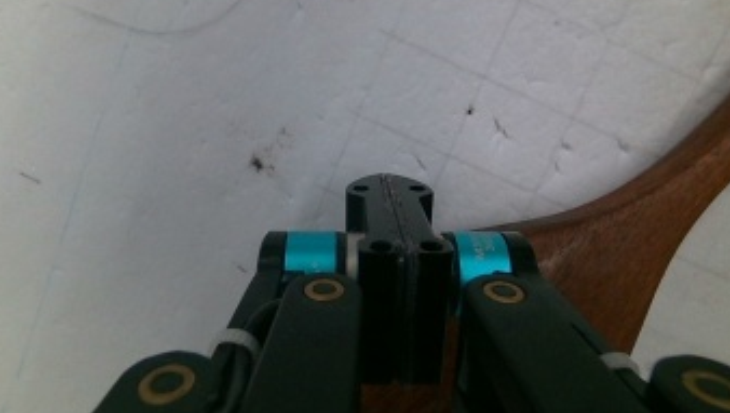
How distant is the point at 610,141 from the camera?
4.56 inches

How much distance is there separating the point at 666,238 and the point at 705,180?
15 mm

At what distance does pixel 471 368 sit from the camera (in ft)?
0.222

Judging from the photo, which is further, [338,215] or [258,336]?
[338,215]

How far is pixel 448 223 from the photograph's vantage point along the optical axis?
0.119m

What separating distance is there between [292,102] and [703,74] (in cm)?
9.7

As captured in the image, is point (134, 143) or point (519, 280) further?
point (134, 143)

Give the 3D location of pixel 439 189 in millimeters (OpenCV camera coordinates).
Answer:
(18, -4, 117)

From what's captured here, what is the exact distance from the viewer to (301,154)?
113 mm

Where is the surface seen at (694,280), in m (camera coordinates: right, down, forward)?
(0.084, 0.019, 0.124)

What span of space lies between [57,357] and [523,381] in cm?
12.4

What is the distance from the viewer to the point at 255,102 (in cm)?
11.0

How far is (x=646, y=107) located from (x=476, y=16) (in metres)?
0.047

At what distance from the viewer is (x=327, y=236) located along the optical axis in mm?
76

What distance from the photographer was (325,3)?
0.349 ft

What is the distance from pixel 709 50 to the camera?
112 millimetres
